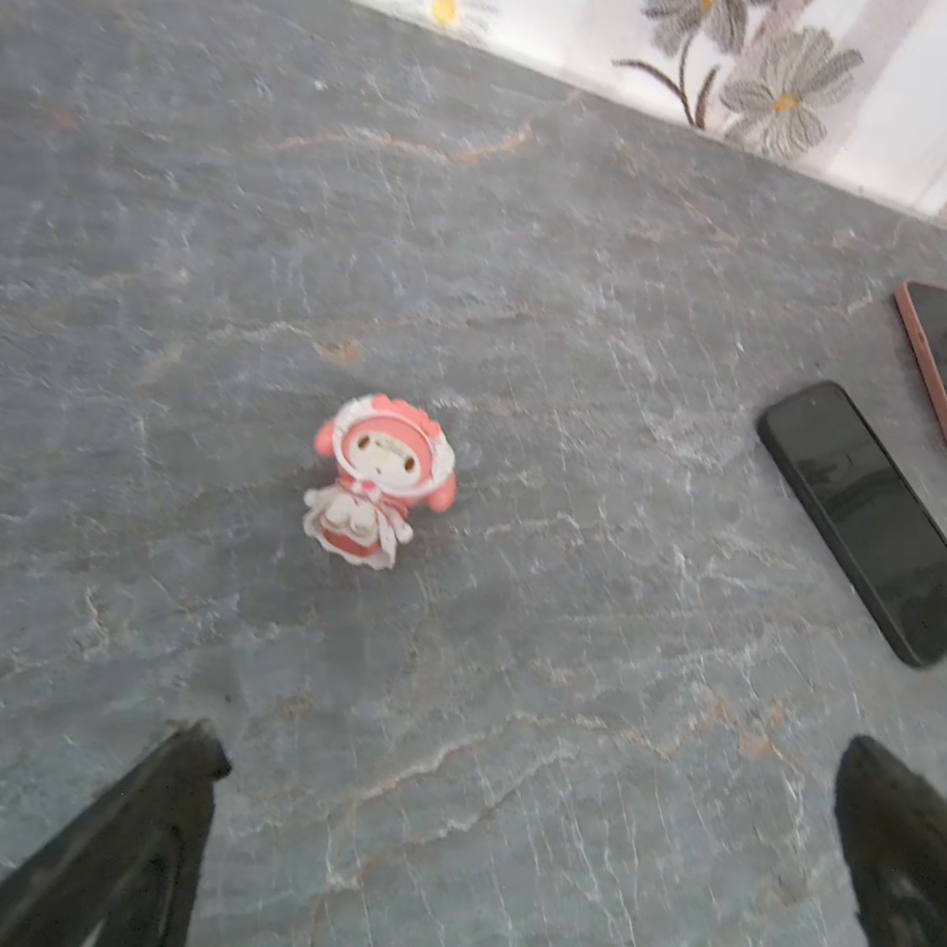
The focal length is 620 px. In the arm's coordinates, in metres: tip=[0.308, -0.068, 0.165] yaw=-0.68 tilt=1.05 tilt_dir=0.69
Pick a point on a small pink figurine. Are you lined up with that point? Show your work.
Small pink figurine: at (385, 439)
Going straight down, the gripper lands at: (373, 794)
Gap right in the image ≈ -0.014 m
Gap up in the image ≈ 0.112 m
Image right, in the arm's axes = (cos(yaw), sin(yaw)) = (cos(-0.68), sin(-0.68)) = (0.778, -0.629)
Image up, in the arm's axes = (-sin(yaw), cos(yaw)) = (0.629, 0.778)
Move = gap right × image right + gap up × image up = -0.014 × (0.778, -0.629) + 0.112 × (0.629, 0.778) = (0.060, 0.096) m
Target = tip + move = (0.308, -0.068) + (0.060, 0.096) = (0.368, 0.028) m
Distance to move = √(0.060² + 0.096²) = 0.113 m
Lined up (within 0.02 m)? 0.113 ≥ 0.02, so no
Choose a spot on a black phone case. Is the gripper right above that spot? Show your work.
Black phone case: at (909, 655)
Going straight down, the gripper lands at: (373, 794)
Gap right in the image ≈ 0.267 m
Gap up in the image ≈ 0.059 m
Image right, in the arm's axes = (cos(yaw), sin(yaw)) = (cos(-0.68), sin(-0.68)) = (0.778, -0.629)
Image up, in the arm's axes = (-sin(yaw), cos(yaw)) = (0.629, 0.778)
Move = gap right × image right + gap up × image up = 0.267 × (0.778, -0.629) + 0.059 × (0.629, 0.778) = (0.245, -0.122) m
Target = tip + move = (0.308, -0.068) + (0.245, -0.122) = (0.553, -0.190) m
Distance to move = √(0.245² + (-0.122)²) = 0.274 m
Lined up (within 0.02 m)? 0.274 ≥ 0.02, so no
